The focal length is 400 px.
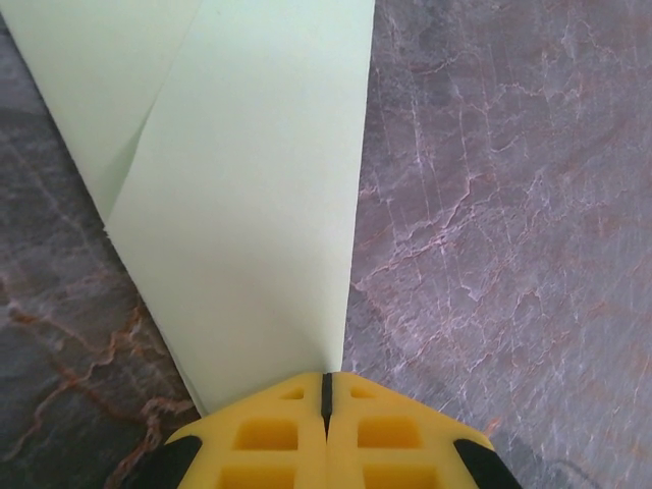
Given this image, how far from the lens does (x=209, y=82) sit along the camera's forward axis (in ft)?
0.23

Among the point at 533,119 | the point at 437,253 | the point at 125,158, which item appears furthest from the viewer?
the point at 533,119

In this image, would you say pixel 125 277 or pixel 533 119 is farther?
pixel 533 119

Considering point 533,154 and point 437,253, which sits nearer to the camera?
point 437,253

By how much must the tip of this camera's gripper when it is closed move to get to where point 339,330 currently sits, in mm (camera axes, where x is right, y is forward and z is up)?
(3, 2, 14)

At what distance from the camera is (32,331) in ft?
0.20

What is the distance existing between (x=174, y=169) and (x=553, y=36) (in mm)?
154

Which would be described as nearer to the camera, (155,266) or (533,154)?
(155,266)

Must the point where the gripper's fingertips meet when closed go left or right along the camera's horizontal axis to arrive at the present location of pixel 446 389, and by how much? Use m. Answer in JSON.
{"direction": "right", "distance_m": 0.040}

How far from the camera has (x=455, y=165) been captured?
0.12 meters

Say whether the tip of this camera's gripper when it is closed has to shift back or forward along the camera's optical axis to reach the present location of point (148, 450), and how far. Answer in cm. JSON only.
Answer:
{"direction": "back", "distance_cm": 2.1}

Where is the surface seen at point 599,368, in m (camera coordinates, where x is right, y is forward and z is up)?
(0.159, 0.226, -0.070)

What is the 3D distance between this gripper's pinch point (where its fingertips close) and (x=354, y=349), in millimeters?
14

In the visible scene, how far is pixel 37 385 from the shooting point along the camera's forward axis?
2.41 inches

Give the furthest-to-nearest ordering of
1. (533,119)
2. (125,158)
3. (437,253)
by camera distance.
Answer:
(533,119)
(437,253)
(125,158)

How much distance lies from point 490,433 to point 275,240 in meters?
0.13

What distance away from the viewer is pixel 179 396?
75 mm

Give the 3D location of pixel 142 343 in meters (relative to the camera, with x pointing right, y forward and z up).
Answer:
(-0.031, 0.070, -0.017)

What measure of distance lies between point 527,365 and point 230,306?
144mm

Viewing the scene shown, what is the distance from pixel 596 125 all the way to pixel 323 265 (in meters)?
0.17

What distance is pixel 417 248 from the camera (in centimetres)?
11.4

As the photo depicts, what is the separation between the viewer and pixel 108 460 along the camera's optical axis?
0.07 meters

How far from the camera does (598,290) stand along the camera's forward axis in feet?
0.69

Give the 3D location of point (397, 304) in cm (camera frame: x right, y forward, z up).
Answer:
(2.1, 11.1, -1.6)

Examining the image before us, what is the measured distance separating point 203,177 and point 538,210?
138 millimetres

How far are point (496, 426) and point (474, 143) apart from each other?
11.0 centimetres

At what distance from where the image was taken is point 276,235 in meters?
0.08
